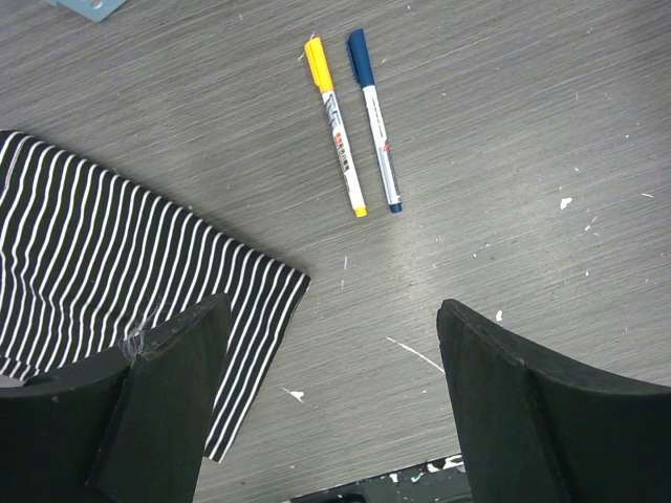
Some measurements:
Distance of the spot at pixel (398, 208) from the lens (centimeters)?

32.8 cm

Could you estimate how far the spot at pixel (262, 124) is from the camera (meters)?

0.330 m

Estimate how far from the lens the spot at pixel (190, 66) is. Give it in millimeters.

325 mm

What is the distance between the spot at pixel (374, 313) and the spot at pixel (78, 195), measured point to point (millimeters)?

263 mm

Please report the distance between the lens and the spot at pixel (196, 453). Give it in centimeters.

12.4 cm

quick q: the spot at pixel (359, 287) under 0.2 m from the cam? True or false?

false

